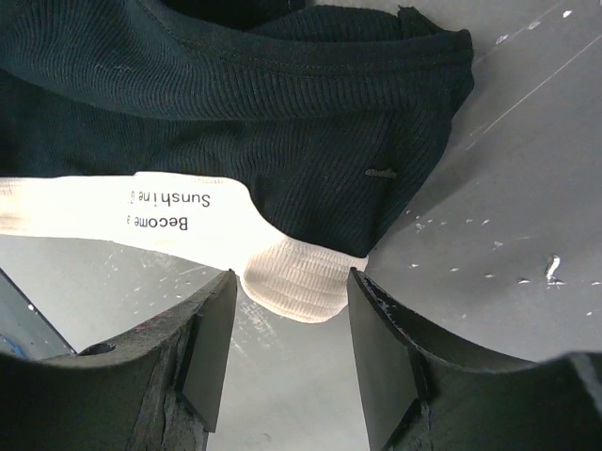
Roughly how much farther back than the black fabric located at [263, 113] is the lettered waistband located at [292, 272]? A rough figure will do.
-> 2 cm
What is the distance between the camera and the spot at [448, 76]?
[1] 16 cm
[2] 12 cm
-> 2
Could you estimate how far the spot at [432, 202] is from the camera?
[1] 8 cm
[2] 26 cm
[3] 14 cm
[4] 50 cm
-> 3
